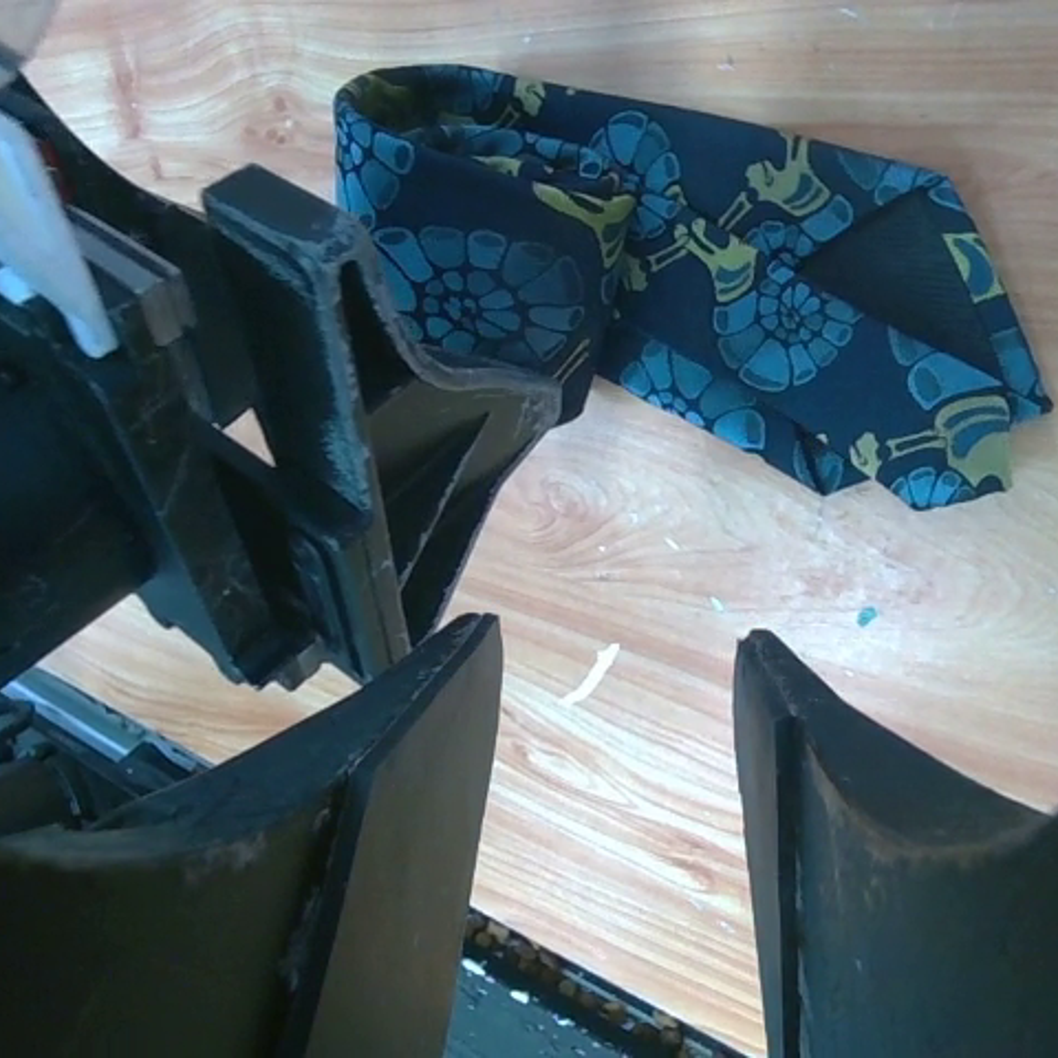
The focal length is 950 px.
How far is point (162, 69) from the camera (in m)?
0.349
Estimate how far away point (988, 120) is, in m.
0.204
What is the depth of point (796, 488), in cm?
24.6
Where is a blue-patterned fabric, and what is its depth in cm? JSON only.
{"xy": [708, 258], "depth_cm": 23.3}
